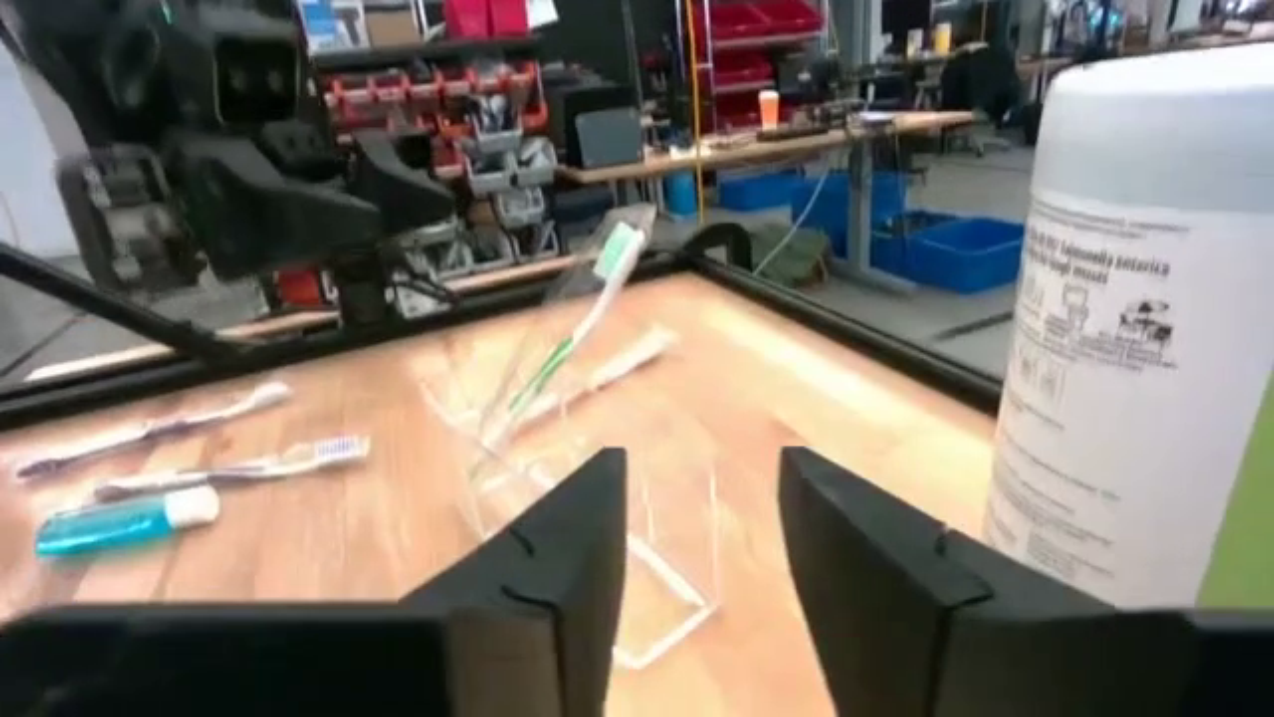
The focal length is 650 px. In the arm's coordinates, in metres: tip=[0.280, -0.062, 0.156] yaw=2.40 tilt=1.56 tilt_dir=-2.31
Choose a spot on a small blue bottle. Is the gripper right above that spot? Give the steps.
Small blue bottle: at (126, 524)
Spot straight below the gripper: below the picture
Error right in the picture ≈ -0.343 m
Error up in the picture ≈ 0.225 m
Picture right, in the arm's axes = (cos(yaw), sin(yaw)) = (cos(2.40), sin(2.40)) = (-0.737, 0.675)
Picture up, in the arm's axes = (-sin(yaw), cos(yaw)) = (-0.675, -0.737)
Move = error right × picture right + error up × picture up = -0.343 × (-0.737, 0.675) + 0.225 × (-0.675, -0.737) = (0.101, -0.397) m
Target = tip + move = (0.280, -0.062) + (0.101, -0.397) = (0.381, -0.459) m
Length of the move = √(0.101² + (-0.397)²) = 0.410 m
Lined up (within 0.02 m)? 0.410 ≥ 0.02, so no
